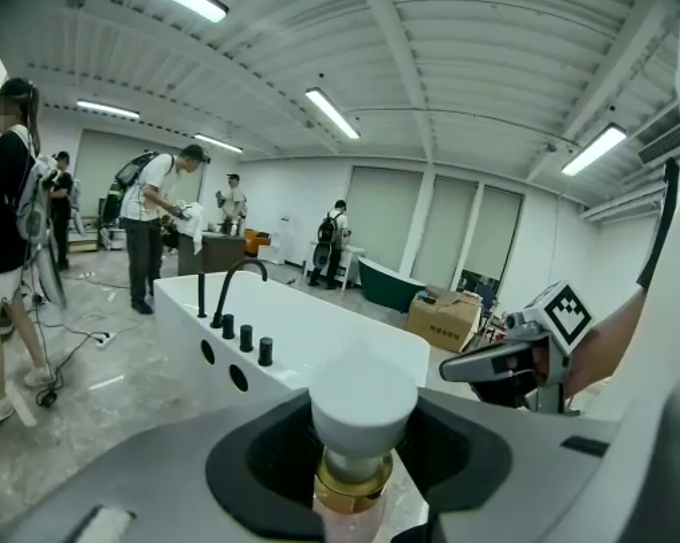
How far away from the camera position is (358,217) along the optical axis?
4.289 metres

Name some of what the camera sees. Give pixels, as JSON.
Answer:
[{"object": "bottle", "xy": [358, 452]}]

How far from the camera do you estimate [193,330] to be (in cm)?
75.2

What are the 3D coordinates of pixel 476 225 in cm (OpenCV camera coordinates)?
(245.5, -87.0, 320.2)

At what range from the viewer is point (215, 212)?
524.6 centimetres

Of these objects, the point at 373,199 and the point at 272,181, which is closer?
the point at 373,199

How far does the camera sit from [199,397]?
2.838ft

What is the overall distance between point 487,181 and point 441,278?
197.8 centimetres

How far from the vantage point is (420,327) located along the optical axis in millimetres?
2247

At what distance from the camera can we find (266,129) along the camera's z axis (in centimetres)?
384.2

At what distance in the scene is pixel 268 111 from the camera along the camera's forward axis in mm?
3097

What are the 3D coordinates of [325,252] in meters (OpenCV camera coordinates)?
(-0.253, -0.323, 3.461)

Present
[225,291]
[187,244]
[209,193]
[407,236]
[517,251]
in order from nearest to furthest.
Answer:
[225,291] < [187,244] < [517,251] < [407,236] < [209,193]

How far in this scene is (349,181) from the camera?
13.926 ft

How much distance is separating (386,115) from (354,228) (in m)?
2.256

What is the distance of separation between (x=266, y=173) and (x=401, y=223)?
13.183ft

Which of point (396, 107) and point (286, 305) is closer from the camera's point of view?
point (286, 305)

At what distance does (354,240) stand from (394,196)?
1.243m
